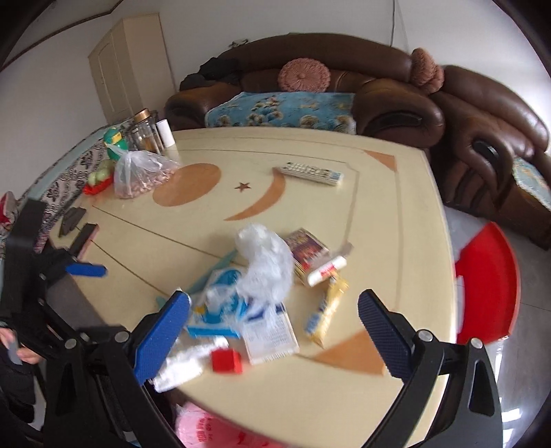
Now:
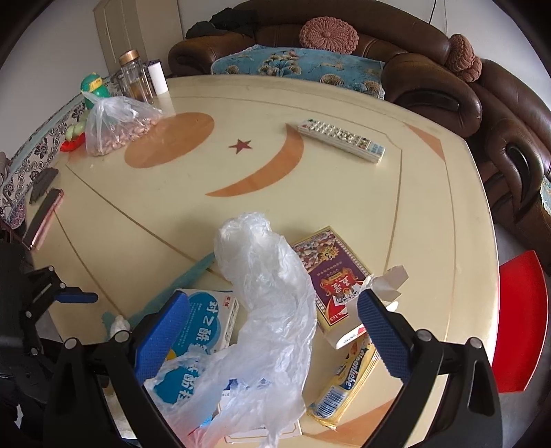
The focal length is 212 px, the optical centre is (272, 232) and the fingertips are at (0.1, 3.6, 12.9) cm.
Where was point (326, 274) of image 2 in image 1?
[300, 250]
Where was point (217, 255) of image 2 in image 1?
[238, 247]
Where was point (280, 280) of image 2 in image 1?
[273, 250]
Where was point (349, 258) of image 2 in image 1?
[314, 241]
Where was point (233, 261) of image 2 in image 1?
[247, 247]
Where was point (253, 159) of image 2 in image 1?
[252, 194]
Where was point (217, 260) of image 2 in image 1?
[238, 250]
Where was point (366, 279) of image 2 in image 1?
[323, 249]
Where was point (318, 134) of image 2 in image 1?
[294, 172]
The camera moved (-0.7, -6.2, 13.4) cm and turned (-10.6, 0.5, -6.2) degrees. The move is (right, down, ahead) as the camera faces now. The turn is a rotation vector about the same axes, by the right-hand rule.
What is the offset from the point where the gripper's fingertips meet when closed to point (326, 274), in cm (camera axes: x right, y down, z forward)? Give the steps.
Same point in image 1: (300, 250)
Lens distortion: small
With the camera's turn undone = (300, 250) rotated by (10.6, -0.5, 6.2) degrees = (298, 214)
Disparity in y = 214 − 274 = -60 px
Pixels from centre = 214 − 232 = -18 px
Depth = (focal length × move down − pixels from centre × move ahead) ÷ disparity = (212 × (-6.2) − (-18) × 13.4) ÷ (-60) = (-1314.4 − (-241.2)) ÷ (-60) = -1073.2 ÷ (-60) = 17.9 cm
Right of the camera = (x − centre x) × depth ÷ focal length = (326 − 272) × 17.9 ÷ 212 = 4.6 cm
Down from the camera = (y − centre y) × depth ÷ focal length = (274 − 232) × 17.9 ÷ 212 = 3.5 cm
Offset = (right, down, depth) − fingertips = (4.6, 3.5, 17.9) − (0.1, 3.6, 12.9) = (4.5, -0.1, 5.0) cm
Between the fingers? no
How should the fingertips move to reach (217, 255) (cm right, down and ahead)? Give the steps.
Same point in image 1: (238, 247)
Lens distortion: small
With the camera's turn undone = (238, 247) rotated by (10.6, -0.5, 6.2) degrees = (237, 204)
Disparity in y = 204 − 255 = -51 px
Pixels from centre = 204 − 232 = -28 px
Depth = (focal length × move down − pixels from centre × move ahead) ÷ disparity = (212 × (-6.2) − (-28) × 13.4) ÷ (-51) = (-1314.4 − (-375.2)) ÷ (-51) = -939.2 ÷ (-51) = 18.4 cm
Right of the camera ≈ -4.9 cm
Down from the camera ≈ 2.1 cm
Offset = (right, down, depth) − fingertips = (-4.9, 2.1, 18.4) − (0.1, 3.6, 12.9) = (-5.0, -1.5, 5.5) cm
Between the fingers? no
